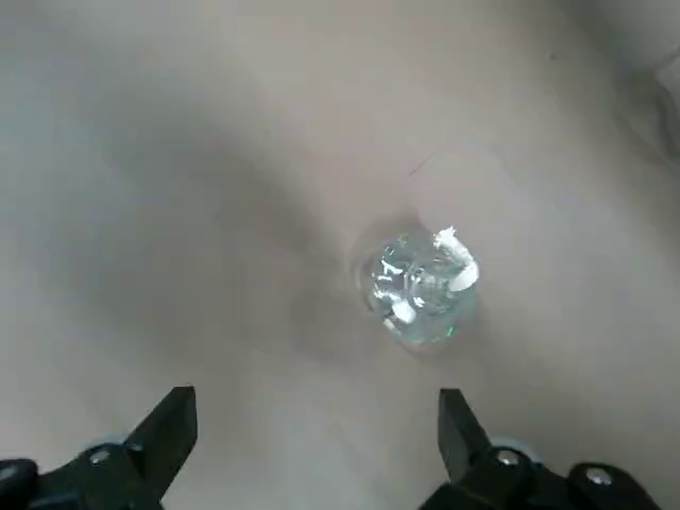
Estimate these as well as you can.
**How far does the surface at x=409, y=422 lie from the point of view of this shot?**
~32.9 centimetres.

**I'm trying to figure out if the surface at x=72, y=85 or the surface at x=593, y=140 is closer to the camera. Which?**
The surface at x=72, y=85.

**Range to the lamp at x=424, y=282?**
~28.7 centimetres.

